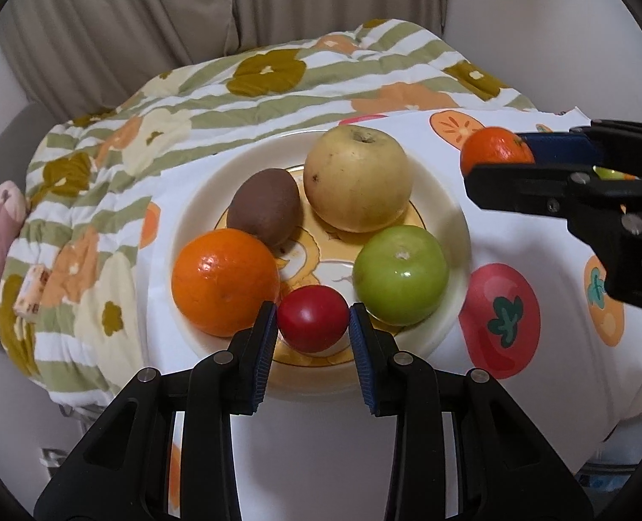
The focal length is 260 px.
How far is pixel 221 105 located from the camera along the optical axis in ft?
1.983

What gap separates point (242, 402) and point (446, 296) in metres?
0.116

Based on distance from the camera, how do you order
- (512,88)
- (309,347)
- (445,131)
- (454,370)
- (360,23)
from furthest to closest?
1. (360,23)
2. (512,88)
3. (445,131)
4. (454,370)
5. (309,347)

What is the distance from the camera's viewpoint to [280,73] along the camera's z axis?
0.623 metres

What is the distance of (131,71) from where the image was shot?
70.2 centimetres

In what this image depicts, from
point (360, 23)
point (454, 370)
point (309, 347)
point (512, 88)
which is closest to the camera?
point (309, 347)

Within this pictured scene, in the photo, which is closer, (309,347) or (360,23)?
(309,347)

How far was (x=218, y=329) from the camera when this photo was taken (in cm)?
12.8

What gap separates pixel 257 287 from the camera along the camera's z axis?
0.128 metres

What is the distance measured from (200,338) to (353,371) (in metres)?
0.086

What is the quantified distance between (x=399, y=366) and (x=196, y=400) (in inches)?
2.41

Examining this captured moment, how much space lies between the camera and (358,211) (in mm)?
147

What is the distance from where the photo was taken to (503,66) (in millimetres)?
649

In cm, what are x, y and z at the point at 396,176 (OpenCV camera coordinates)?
(4.4, -4.8, 14.1)

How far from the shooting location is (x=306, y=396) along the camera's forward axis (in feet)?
0.369

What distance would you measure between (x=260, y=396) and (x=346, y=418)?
0.271ft

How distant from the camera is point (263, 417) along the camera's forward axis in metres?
0.136

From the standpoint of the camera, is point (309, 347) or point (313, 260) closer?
point (309, 347)

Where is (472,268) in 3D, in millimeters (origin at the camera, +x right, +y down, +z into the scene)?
(110, 8, 167)

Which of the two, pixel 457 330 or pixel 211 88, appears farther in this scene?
pixel 211 88

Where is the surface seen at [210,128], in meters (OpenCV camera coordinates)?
(-0.279, -0.331, 0.558)

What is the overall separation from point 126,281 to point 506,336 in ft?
1.896

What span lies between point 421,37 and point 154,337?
113.9 cm
